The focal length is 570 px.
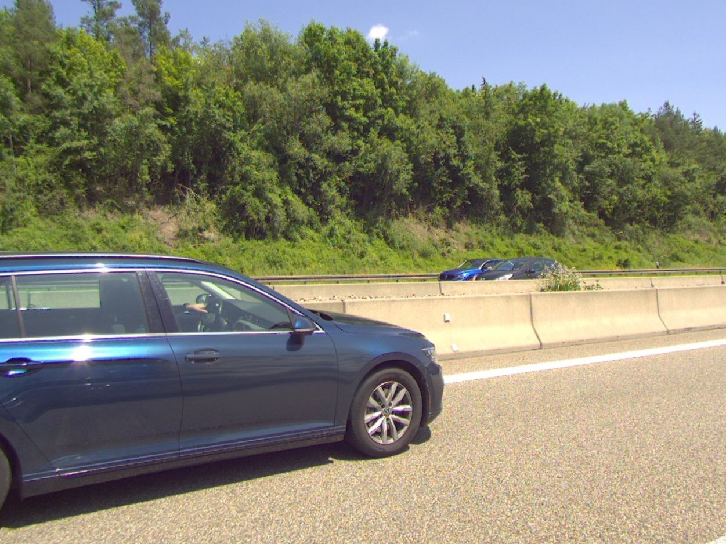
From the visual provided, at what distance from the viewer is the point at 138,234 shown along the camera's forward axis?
31232 millimetres

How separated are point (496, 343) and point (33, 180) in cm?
3132

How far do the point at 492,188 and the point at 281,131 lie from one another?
20027 millimetres

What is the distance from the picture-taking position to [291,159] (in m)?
38.5

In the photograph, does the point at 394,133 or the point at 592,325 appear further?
the point at 394,133

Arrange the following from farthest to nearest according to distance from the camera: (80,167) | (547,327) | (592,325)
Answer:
(80,167) > (592,325) > (547,327)

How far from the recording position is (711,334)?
1063 cm

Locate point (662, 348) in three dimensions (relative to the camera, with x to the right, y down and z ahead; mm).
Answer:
(4473, 1100, 9015)

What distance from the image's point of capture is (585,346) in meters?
8.99

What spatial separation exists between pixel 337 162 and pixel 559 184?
2398 cm

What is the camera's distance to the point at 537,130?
168ft

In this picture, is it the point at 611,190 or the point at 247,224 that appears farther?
the point at 611,190

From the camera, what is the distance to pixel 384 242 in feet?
134

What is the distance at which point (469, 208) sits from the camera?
51081 mm

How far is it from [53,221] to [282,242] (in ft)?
43.5

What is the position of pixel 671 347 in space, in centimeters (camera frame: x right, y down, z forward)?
(467, 110, 914)

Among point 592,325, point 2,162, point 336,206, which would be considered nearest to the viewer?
point 592,325

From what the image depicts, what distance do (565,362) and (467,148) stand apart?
4245cm

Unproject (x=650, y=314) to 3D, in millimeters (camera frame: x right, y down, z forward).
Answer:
(5353, 756, 11164)

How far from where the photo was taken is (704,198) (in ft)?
240

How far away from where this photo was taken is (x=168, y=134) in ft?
116

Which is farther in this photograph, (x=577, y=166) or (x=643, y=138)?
(x=643, y=138)

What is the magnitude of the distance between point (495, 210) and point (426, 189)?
21.6 ft
